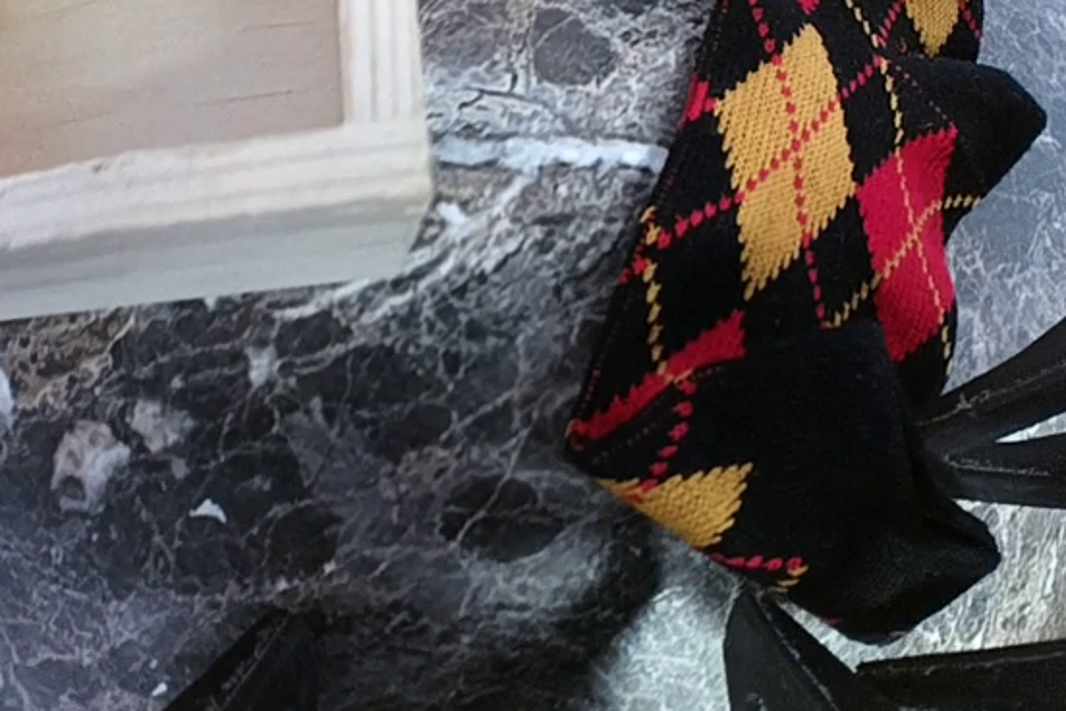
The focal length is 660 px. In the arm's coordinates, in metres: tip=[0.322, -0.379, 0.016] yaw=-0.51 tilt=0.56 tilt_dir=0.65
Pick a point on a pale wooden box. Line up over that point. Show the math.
Pale wooden box: at (165, 37)
Where the gripper would land: (505, 617)
Error right in the image ≈ -0.059 m
Error up in the image ≈ 0.100 m
Image right, in the arm's axes = (cos(yaw), sin(yaw)) = (cos(-0.51), sin(-0.51)) = (0.873, -0.488)
Image up, in the arm's axes = (-sin(yaw), cos(yaw)) = (0.488, 0.873)
Move = error right × image right + error up × image up = -0.059 × (0.873, -0.488) + 0.100 × (0.488, 0.873) = (-0.003, 0.116) m
Target = tip + move = (0.322, -0.379) + (-0.003, 0.116) = (0.319, -0.263) m
Distance to move = √((-0.003)² + 0.116²) = 0.116 m
Already lined up (within 0.02 m)? 0.116 ≥ 0.02, so no
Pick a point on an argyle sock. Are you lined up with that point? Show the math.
Argyle sock: at (779, 217)
Where the gripper would land: (505, 617)
Error right in the image ≈ 0.052 m
Error up in the image ≈ 0.069 m
Image right, in the arm's axes = (cos(yaw), sin(yaw)) = (cos(-0.51), sin(-0.51)) = (0.873, -0.488)
Image up, in the arm's axes = (-sin(yaw), cos(yaw)) = (0.488, 0.873)
Move = error right × image right + error up × image up = 0.052 × (0.873, -0.488) + 0.069 × (0.488, 0.873) = (0.079, 0.035) m
Target = tip + move = (0.322, -0.379) + (0.079, 0.035) = (0.401, -0.344) m
Distance to move = √(0.079² + 0.035²) = 0.086 m
Lined up (within 0.02 m)? 0.086 ≥ 0.02, so no
